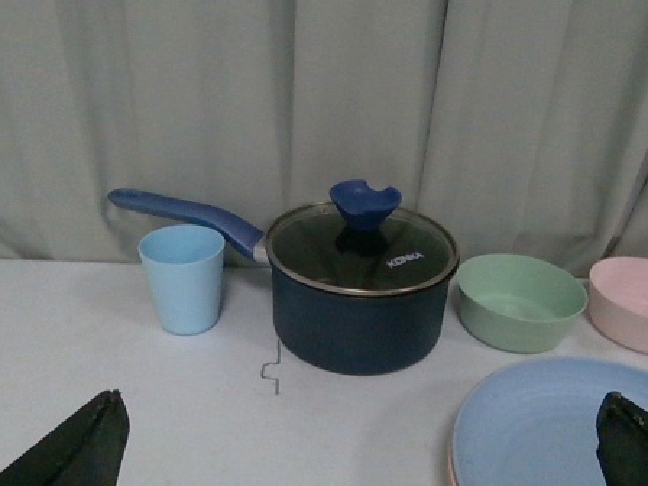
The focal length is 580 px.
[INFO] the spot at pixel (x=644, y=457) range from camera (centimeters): 8.8
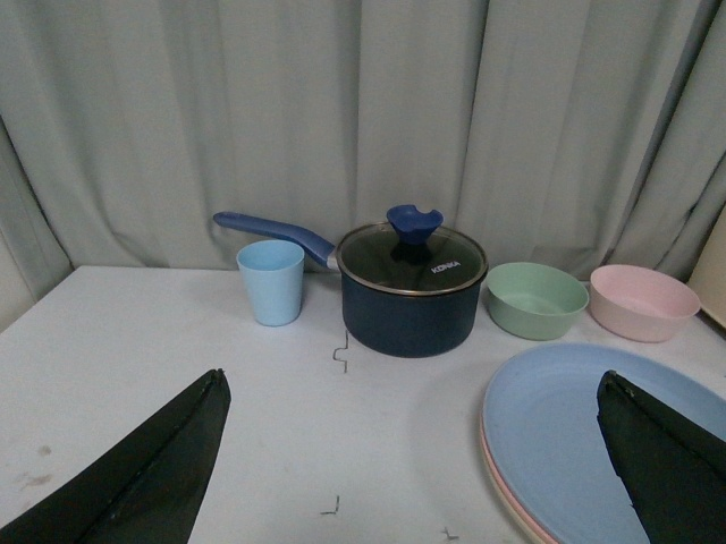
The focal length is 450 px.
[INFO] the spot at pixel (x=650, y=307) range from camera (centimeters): 59.3
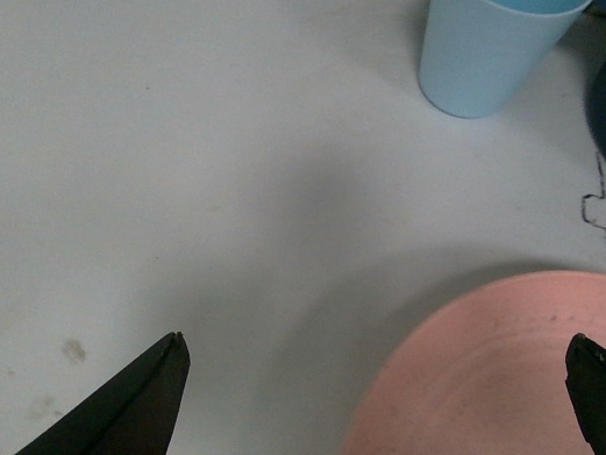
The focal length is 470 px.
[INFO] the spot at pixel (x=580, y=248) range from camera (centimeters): 24.5
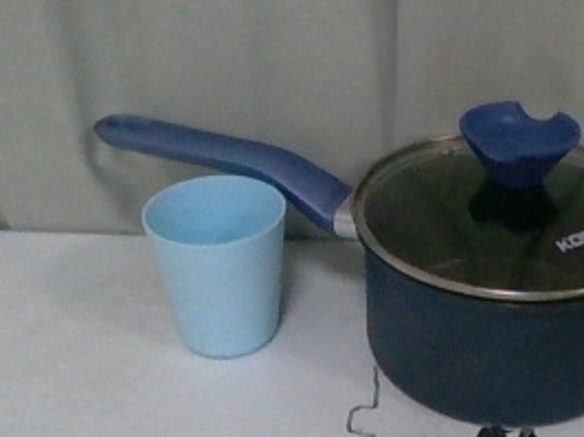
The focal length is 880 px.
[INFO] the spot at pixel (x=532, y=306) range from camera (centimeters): 39.5
